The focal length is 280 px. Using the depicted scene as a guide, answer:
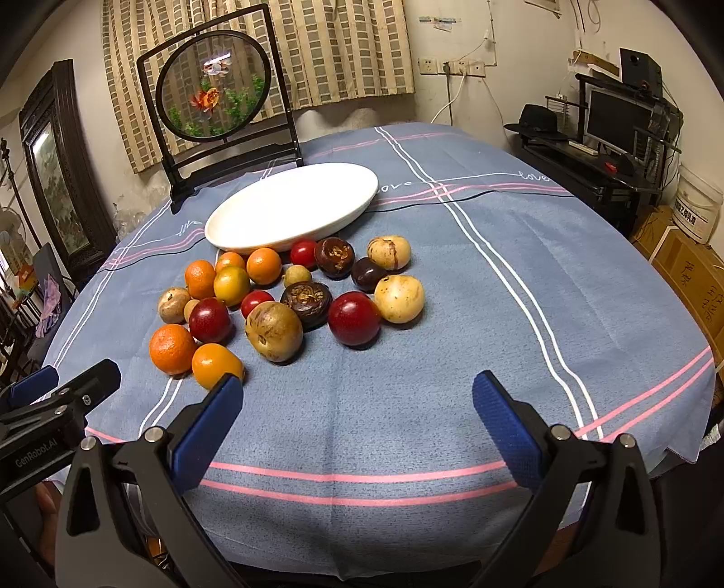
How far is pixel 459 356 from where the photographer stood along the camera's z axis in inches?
7.14

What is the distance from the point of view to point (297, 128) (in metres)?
1.11

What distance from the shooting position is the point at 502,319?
7.66 inches

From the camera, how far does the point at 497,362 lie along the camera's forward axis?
169mm

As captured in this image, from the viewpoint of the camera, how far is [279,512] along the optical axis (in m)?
0.11

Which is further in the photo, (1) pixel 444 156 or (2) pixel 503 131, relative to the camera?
(2) pixel 503 131

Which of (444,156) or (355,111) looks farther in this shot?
(355,111)

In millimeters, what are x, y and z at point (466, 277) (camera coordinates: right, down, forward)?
(97, -16, 239)

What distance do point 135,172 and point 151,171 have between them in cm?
10.4

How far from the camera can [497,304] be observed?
207 mm

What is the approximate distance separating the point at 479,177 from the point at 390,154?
207 mm

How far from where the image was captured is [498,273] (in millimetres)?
232

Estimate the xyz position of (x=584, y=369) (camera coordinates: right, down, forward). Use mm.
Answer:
(161, 53, 144)

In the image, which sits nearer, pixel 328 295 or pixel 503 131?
pixel 328 295

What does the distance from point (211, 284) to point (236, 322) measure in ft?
0.18

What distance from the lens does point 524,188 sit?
13.34 inches

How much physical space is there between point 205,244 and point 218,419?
0.35 m
